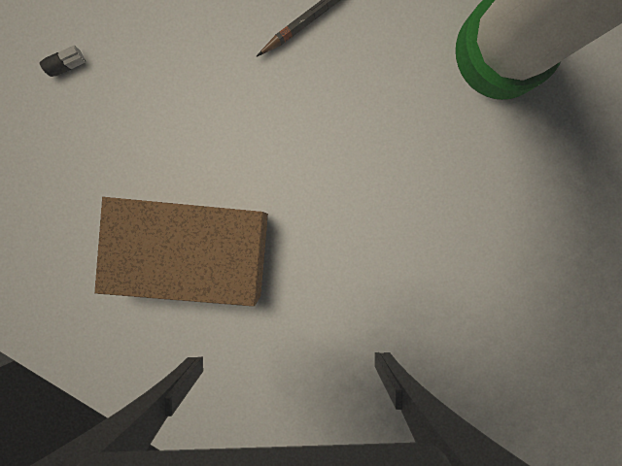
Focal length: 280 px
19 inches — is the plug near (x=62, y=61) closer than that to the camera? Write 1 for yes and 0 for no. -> 1
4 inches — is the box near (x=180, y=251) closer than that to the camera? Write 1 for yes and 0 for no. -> 0
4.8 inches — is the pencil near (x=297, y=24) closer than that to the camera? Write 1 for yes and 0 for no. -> 0
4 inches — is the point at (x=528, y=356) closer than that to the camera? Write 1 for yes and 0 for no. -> 0
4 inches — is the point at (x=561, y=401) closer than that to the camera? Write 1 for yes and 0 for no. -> 0
